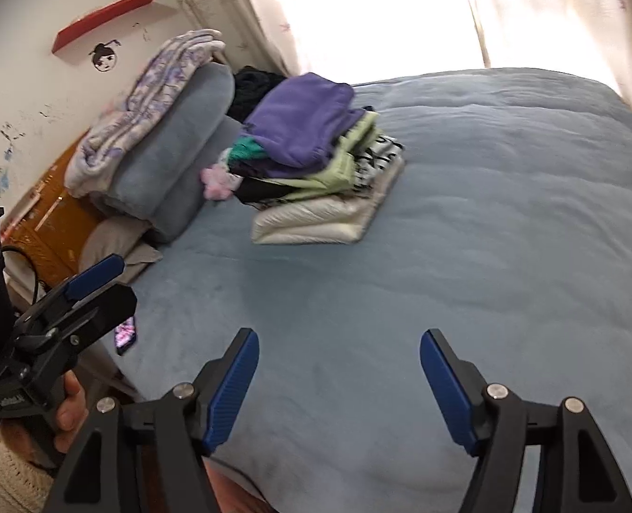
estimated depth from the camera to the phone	26.2 inches
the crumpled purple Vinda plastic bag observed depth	not in frame
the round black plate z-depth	no round black plate visible
